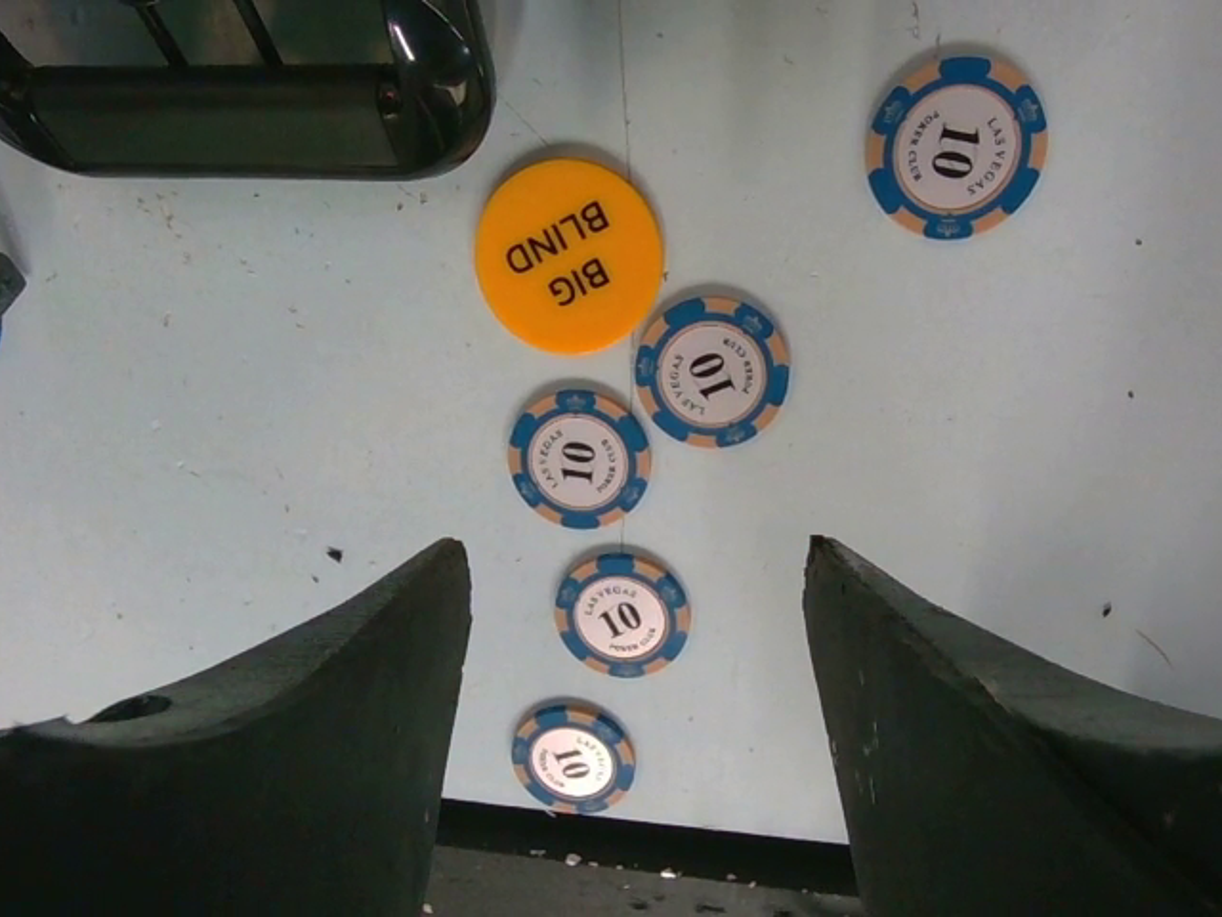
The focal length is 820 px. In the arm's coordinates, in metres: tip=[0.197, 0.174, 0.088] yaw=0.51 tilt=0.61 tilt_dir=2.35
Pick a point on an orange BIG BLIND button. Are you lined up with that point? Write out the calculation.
Orange BIG BLIND button: at (568, 237)
Going straight down, the gripper lands at: (690, 442)
Offset right in the image: about -0.032 m
Offset up in the image: about 0.053 m
Image right, in the arm's axes = (cos(yaw), sin(yaw)) = (cos(0.51), sin(0.51)) = (0.873, 0.488)
Image up, in the arm's axes = (-sin(yaw), cos(yaw)) = (-0.488, 0.873)
Move = offset right * image right + offset up * image up = -0.032 * (0.873, 0.488) + 0.053 * (-0.488, 0.873) = (-0.054, 0.031) m
Goal = tip + move = (0.197, 0.174) + (-0.054, 0.031) = (0.143, 0.205) m
Distance to move = sqrt((-0.054)^2 + 0.031^2) = 0.062 m
Lined up (within 0.02 m)? 0.062 >= 0.02, so no
